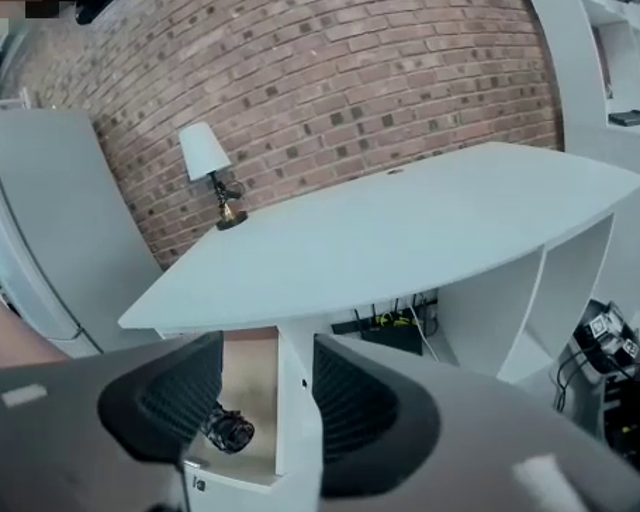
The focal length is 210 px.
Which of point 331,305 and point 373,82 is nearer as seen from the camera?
point 331,305

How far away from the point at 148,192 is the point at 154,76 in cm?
50.8

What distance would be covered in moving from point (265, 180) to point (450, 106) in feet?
2.507

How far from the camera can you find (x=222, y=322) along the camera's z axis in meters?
0.288

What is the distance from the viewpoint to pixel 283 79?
1.897 ft

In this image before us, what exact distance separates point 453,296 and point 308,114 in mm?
823

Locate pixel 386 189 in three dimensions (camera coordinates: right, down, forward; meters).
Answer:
(0.186, -0.178, 0.574)

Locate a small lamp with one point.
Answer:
(210, 165)

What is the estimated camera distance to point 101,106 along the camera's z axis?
1.612 ft

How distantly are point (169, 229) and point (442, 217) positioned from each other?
1.026 metres

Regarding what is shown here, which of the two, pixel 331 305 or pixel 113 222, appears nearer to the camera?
pixel 331 305

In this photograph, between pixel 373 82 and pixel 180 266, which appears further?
pixel 373 82

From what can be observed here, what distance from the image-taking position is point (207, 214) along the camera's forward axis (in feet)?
2.641

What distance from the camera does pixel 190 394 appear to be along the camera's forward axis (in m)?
0.068

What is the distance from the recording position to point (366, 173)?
765 mm

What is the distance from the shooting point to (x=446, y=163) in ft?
1.994

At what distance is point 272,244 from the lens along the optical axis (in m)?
0.480

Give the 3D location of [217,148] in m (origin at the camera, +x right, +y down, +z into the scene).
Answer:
(-0.327, -0.355, 0.589)
